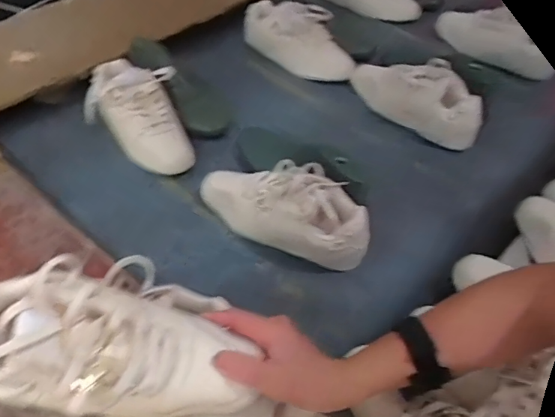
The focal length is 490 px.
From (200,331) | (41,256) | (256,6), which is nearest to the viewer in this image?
(200,331)

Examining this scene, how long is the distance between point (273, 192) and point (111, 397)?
1.200 ft

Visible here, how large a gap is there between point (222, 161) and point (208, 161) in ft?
0.076

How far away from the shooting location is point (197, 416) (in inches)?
16.58

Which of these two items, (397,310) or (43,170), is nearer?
(397,310)

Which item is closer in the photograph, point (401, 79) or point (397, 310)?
point (397, 310)

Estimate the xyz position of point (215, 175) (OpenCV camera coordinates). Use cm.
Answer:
(-9.6, -5.0, 75.7)

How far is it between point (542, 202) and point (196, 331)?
520mm

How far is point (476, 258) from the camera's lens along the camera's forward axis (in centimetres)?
64.3

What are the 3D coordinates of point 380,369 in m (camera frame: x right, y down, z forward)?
(0.089, 0.139, 0.423)

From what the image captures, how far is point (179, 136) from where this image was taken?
82.1 cm

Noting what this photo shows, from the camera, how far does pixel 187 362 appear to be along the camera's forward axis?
397 mm

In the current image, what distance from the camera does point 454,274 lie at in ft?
2.135

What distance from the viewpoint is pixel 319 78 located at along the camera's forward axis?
1044 mm

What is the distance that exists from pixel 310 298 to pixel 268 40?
605 millimetres

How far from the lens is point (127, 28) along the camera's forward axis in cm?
121.5

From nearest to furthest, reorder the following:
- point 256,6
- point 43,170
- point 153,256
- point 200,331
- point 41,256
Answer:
point 200,331, point 41,256, point 153,256, point 43,170, point 256,6

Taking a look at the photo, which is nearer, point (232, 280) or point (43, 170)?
point (232, 280)

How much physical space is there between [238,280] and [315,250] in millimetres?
114

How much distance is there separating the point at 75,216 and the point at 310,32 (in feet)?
2.008

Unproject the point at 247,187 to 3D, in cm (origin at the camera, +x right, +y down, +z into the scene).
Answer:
(-4.4, -3.1, 72.0)

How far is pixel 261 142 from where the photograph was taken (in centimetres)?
90.7

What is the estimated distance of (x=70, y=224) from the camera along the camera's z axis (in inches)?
27.24
